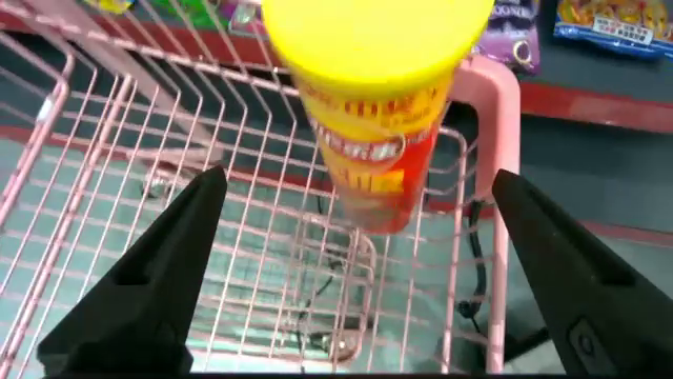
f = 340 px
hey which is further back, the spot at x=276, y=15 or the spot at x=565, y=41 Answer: spot at x=565, y=41
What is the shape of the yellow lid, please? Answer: Round and flat
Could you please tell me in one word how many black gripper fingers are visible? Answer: Two
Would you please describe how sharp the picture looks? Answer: Somewhat blurry and soft
